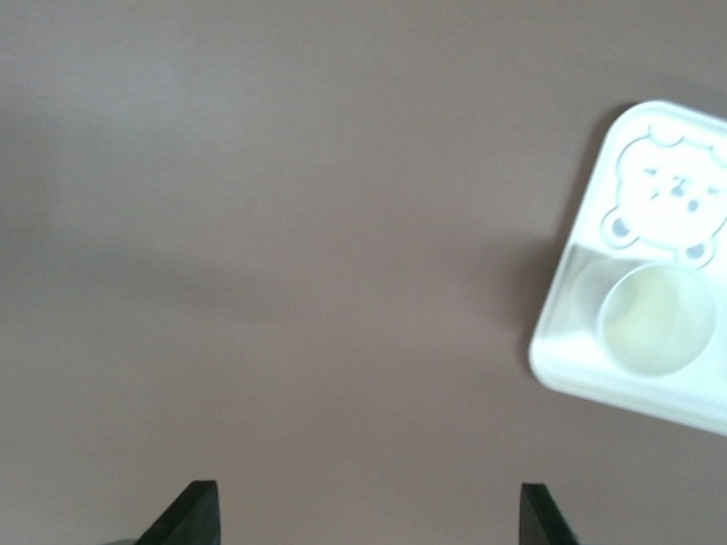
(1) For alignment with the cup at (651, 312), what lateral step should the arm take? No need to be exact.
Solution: 20 centimeters right.
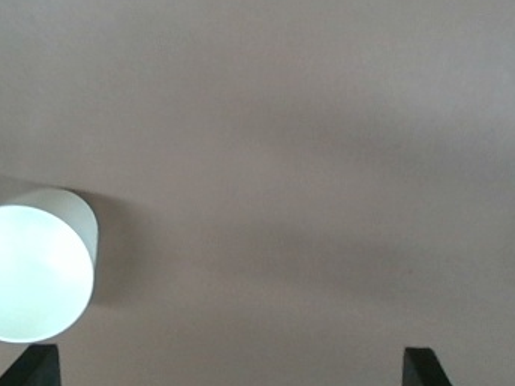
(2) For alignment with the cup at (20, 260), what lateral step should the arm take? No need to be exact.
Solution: 12 centimeters left.
